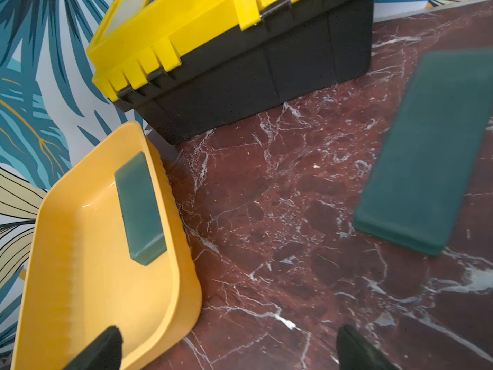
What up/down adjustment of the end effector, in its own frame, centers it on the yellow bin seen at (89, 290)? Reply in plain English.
In the end effector's frame, the vertical correction needed to align with the yellow bin seen at (89, 290) is 19.2 centimetres down.
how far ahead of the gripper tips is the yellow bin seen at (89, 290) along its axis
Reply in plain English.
Along where the gripper points, the separation between its tips and the yellow bin seen at (89, 290) is 21.1 centimetres.
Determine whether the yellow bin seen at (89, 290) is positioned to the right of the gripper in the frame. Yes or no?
No.
